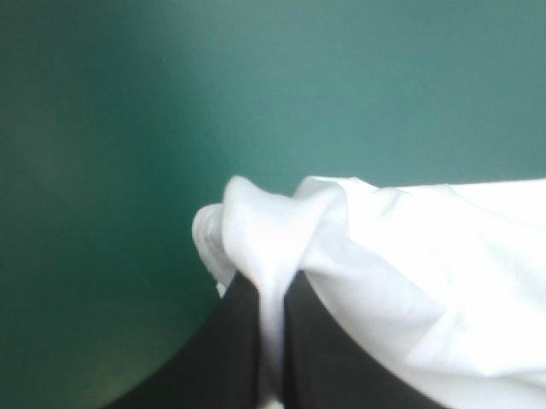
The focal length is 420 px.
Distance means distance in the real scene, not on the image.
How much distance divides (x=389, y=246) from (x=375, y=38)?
5.14 inches

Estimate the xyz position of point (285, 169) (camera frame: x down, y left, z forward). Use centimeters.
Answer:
(-0.9, -0.9, 24.9)

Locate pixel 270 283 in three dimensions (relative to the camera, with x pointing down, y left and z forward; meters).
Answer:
(0.024, 0.000, 0.102)

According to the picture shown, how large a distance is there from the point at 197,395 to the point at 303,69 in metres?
0.226

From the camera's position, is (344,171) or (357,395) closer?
(357,395)

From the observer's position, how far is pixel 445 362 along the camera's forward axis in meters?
0.197

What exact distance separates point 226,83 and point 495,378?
8.38 inches

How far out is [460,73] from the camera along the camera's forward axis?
251 mm

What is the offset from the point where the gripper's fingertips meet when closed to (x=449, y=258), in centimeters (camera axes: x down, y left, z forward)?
(0.6, -8.8, 9.2)

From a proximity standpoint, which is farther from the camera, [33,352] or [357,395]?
[33,352]

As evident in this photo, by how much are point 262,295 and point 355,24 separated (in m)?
0.214

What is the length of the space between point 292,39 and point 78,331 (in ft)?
0.705

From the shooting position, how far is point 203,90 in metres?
0.264

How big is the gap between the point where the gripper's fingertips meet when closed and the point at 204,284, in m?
0.130

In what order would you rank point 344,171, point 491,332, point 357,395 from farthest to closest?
point 344,171 > point 491,332 > point 357,395

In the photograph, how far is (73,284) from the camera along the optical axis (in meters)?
0.247

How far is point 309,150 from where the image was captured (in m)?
0.250

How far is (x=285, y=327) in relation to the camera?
0.306ft

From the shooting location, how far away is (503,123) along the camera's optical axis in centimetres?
24.3

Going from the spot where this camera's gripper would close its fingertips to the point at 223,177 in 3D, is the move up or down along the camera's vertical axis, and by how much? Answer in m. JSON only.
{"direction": "up", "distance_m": 0.035}

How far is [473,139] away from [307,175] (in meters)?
0.096

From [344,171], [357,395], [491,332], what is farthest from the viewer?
[344,171]

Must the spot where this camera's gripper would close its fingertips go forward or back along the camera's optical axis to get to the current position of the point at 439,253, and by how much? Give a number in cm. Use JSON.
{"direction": "forward", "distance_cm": 9.2}

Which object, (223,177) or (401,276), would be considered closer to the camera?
(401,276)

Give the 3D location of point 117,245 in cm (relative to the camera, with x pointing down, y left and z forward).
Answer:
(3.7, 9.0, 25.0)

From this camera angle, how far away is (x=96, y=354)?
23.8 centimetres

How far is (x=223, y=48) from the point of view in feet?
0.880
